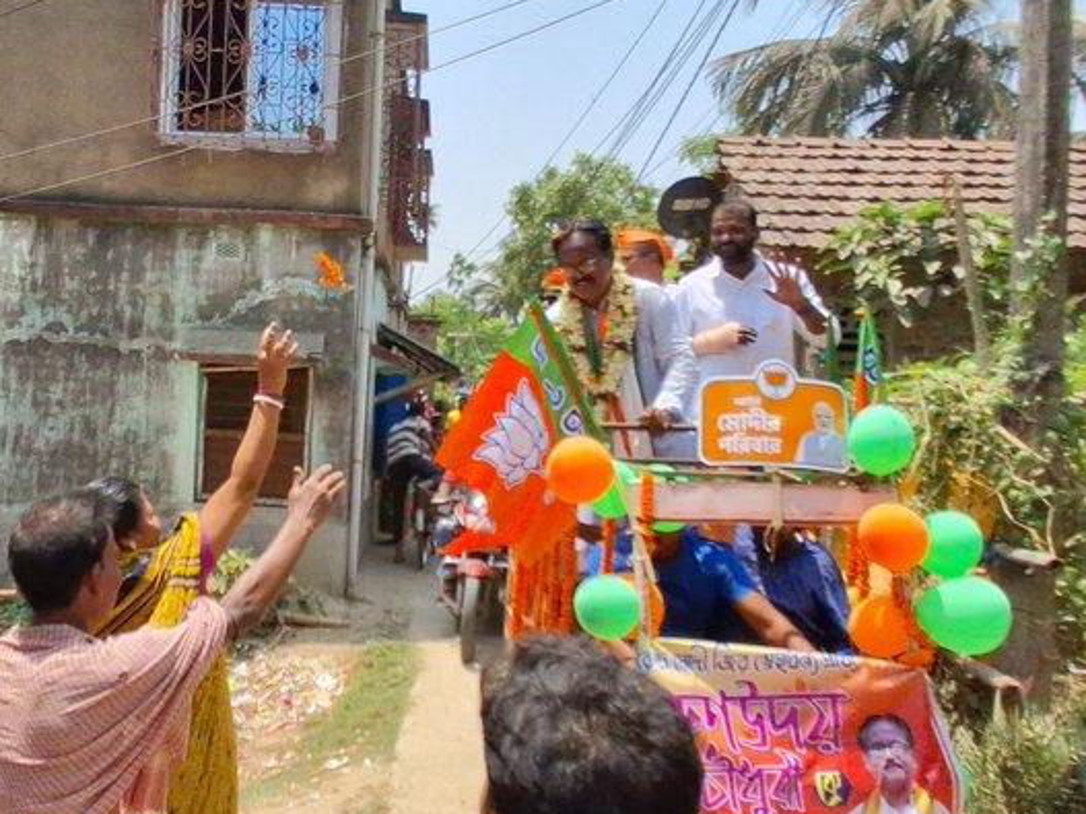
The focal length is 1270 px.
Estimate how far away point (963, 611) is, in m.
3.574
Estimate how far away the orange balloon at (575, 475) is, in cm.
371.9
